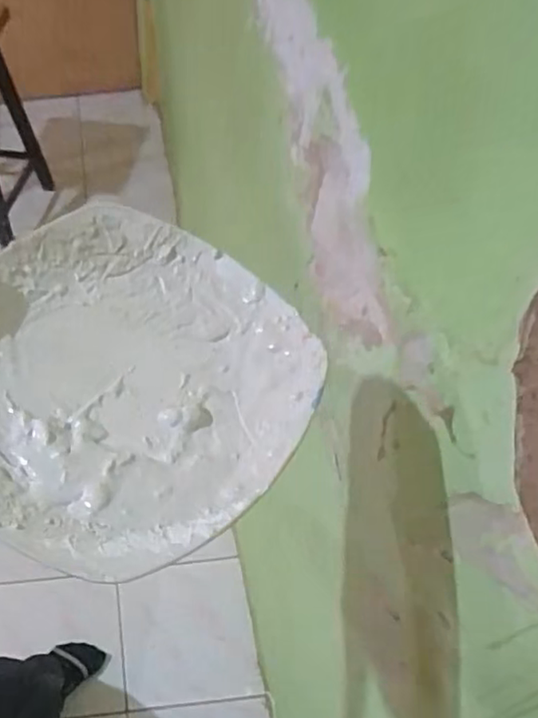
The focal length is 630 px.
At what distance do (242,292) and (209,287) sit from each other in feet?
0.076

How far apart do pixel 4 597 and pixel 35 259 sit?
108.9 cm

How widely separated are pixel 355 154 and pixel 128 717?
1.072 m

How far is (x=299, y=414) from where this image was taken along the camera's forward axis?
38.3 centimetres

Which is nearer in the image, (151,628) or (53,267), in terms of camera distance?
(53,267)

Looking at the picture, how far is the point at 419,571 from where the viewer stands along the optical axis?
19.57 inches

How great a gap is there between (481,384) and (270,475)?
136 millimetres

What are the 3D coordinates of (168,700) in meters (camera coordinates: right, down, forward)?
(-0.194, 0.681, 1.145)

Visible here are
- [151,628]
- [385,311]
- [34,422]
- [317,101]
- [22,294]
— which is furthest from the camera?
[151,628]

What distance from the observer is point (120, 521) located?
0.332 metres

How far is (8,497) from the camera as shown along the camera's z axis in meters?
0.329

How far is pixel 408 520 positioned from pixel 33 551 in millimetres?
300

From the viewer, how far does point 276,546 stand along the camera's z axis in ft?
4.372

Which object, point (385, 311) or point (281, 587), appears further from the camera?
point (281, 587)

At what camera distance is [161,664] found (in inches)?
46.94

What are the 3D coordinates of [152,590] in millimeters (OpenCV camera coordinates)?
(-250, 501, 1276)

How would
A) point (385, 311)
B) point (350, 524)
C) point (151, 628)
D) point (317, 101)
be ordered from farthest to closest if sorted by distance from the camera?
point (151, 628), point (317, 101), point (350, 524), point (385, 311)

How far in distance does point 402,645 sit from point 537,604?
0.205 meters

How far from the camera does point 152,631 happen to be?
1232 millimetres

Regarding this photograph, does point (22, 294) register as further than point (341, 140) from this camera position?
No

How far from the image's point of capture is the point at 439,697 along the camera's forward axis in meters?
0.467

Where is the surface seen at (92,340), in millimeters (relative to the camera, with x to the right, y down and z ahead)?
(-118, -11, 411)

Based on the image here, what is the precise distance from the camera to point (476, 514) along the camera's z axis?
0.418 m
